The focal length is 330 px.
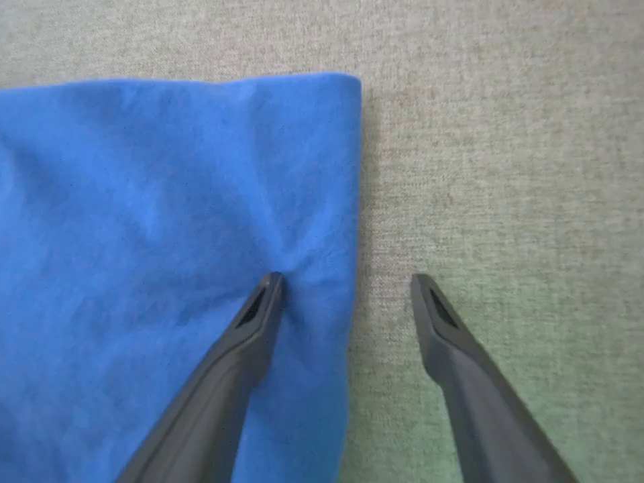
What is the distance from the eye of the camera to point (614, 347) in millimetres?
90

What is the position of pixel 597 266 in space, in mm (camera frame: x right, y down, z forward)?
(85, 8, 94)

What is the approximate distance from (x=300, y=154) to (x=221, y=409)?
0.076 m

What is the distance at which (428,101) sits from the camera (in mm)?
114

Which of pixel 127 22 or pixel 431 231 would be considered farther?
pixel 127 22

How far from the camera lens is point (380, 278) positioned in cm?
10.9

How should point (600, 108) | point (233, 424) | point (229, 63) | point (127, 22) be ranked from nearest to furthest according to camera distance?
point (233, 424)
point (600, 108)
point (229, 63)
point (127, 22)

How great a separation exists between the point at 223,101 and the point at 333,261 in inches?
2.63

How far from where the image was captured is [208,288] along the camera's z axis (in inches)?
4.39

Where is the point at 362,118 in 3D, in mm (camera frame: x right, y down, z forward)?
(15, -45, 119)

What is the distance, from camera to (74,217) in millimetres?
119

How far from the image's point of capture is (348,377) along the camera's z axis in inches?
4.27

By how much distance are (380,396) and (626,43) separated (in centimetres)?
14.7

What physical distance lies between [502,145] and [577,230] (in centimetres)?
3.6

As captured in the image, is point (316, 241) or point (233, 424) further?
point (316, 241)

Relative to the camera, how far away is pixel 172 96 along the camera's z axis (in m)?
0.119

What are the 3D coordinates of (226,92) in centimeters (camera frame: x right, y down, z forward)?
(-3.3, -5.2, 11.6)

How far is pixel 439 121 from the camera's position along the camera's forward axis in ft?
0.366

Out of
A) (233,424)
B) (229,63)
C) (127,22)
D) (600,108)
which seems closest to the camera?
(233,424)

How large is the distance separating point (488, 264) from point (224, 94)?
10.5cm

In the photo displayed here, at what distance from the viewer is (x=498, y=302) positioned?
3.91 inches

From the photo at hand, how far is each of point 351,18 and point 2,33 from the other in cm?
20.4
